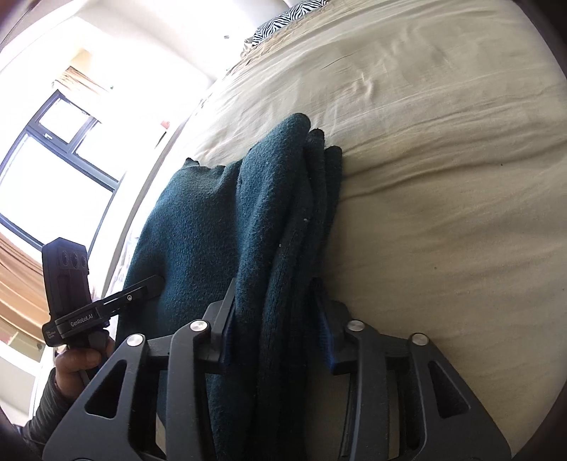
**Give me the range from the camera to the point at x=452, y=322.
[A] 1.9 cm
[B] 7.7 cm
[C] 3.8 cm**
[B] 7.7 cm

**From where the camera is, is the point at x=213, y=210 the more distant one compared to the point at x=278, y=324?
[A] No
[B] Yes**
[B] Yes

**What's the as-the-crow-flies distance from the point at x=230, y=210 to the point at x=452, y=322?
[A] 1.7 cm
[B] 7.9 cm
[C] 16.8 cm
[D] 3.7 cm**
[C] 16.8 cm

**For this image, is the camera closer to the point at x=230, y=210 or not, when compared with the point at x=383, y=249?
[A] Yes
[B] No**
[B] No

